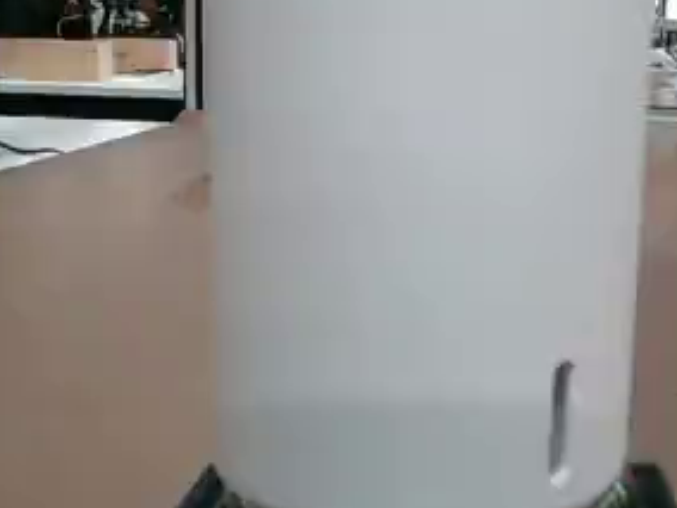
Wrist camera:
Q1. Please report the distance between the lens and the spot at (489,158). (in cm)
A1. 10.0 cm.

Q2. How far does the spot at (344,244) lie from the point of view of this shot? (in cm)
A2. 10.5 cm.

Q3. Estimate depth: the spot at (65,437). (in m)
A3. 0.319 m.

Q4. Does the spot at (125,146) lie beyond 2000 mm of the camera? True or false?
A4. False.

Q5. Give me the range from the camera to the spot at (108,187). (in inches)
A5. 31.1 in.

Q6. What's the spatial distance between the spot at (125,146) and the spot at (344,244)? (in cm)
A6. 98.1 cm.

